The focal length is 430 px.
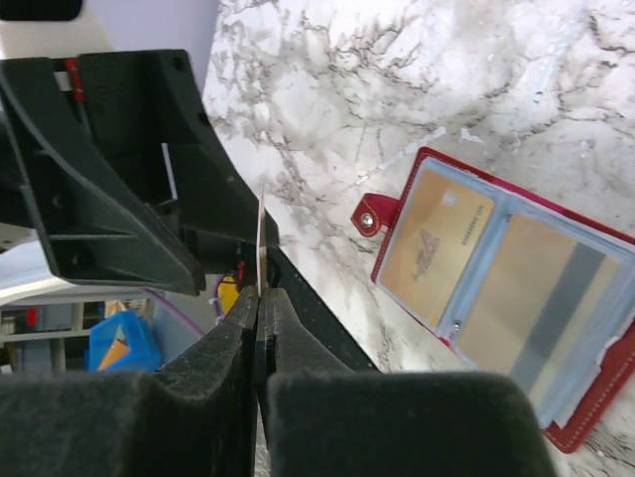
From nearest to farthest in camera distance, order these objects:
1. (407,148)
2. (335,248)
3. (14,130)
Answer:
(14,130)
(407,148)
(335,248)

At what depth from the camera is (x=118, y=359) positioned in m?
0.795

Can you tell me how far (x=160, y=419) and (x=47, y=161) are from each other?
185mm

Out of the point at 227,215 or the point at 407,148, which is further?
the point at 407,148

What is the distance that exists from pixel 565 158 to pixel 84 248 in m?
0.238

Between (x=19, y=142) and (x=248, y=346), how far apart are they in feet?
0.491

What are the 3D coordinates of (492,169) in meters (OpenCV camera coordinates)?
(0.098, -0.039, 0.251)

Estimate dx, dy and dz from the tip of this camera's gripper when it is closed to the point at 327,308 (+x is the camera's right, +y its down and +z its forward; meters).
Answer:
(0.027, 0.042, 0.232)

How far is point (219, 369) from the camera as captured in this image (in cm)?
7.7

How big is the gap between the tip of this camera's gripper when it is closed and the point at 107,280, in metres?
0.090

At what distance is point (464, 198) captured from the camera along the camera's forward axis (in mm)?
253

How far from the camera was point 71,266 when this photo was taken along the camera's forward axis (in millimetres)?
195

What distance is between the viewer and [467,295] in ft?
0.820

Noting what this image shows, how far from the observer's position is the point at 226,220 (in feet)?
0.731

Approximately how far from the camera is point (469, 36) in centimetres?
26.3

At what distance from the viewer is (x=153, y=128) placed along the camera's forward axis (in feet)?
0.738

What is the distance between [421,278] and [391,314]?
4.8 cm

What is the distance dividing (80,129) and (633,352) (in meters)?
0.251

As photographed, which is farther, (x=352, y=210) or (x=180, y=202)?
(x=352, y=210)

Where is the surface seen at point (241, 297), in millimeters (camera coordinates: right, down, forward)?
(-23, 18, 129)

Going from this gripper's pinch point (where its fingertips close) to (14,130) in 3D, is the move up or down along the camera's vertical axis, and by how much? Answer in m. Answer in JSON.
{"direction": "up", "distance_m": 0.064}

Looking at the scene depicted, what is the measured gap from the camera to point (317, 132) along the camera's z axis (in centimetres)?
39.2

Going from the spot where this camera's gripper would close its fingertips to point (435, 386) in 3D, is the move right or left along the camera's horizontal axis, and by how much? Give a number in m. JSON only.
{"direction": "right", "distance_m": 0.028}

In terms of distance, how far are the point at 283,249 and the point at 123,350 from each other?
1.763 ft

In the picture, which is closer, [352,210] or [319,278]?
[352,210]

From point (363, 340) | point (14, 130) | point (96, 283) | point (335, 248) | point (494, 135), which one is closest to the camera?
point (14, 130)

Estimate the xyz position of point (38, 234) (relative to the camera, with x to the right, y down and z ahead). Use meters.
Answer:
(-0.132, -0.002, 0.192)
